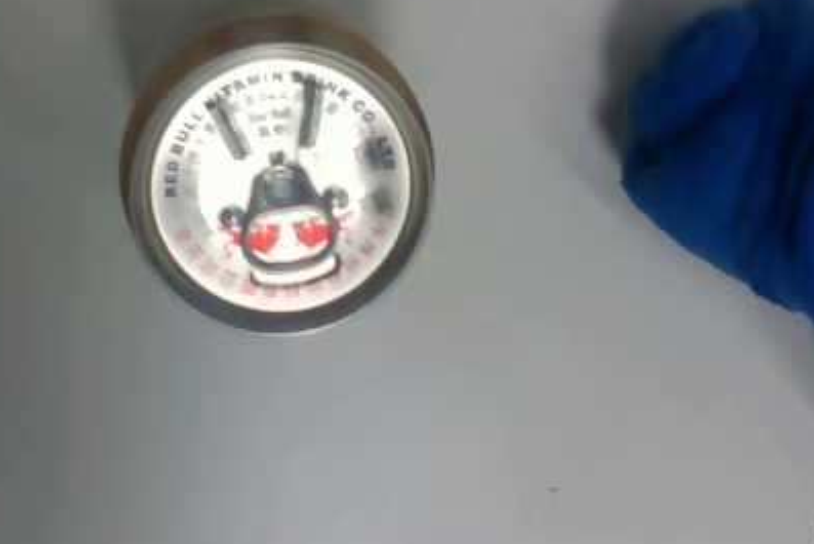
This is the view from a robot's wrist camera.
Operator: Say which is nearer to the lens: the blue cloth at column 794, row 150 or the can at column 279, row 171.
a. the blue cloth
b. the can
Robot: b. the can
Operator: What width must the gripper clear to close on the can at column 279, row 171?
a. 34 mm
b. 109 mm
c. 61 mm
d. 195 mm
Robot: c. 61 mm
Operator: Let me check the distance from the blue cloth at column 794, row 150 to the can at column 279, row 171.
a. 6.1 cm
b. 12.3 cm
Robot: b. 12.3 cm
